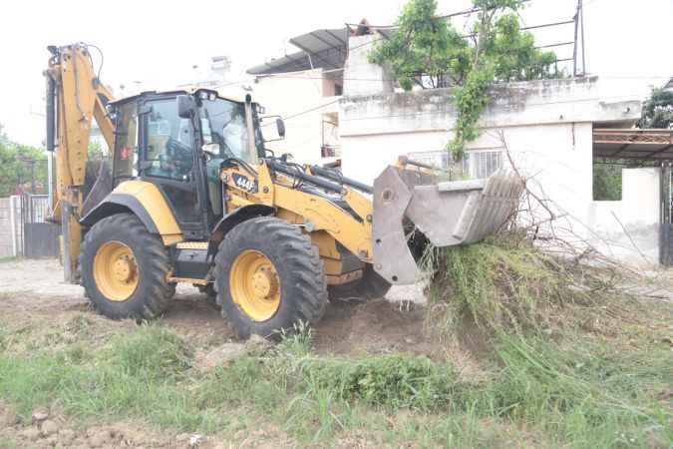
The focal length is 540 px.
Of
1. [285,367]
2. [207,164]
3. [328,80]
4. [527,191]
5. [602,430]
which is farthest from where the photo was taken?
[328,80]

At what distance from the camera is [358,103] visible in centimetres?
1115

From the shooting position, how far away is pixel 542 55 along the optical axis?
12.5m

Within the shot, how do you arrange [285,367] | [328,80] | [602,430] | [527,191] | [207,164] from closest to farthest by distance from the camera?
[602,430] → [285,367] → [527,191] → [207,164] → [328,80]

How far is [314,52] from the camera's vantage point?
2317 cm

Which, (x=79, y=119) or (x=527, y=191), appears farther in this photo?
(x=79, y=119)

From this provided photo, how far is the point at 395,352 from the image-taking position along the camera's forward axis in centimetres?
441

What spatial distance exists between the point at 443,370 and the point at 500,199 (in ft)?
5.02

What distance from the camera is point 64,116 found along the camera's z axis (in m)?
6.84

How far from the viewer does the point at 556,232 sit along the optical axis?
4730mm

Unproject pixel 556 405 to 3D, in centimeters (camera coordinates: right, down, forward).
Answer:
(131, 108, 322)

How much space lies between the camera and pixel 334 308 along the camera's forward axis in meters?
6.01

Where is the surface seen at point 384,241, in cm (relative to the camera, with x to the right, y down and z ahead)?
(40, 14, 450)

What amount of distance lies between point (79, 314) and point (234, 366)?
2638mm

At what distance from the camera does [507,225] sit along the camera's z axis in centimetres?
454

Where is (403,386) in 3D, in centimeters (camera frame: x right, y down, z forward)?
(44, 107, 357)

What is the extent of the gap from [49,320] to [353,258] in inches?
130

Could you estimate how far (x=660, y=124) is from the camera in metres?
16.4

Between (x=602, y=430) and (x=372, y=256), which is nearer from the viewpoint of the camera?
(x=602, y=430)

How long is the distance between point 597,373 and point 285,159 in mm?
4023

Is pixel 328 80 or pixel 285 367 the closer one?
pixel 285 367

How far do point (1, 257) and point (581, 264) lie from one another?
15.0 metres

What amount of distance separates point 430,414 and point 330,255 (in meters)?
2.23
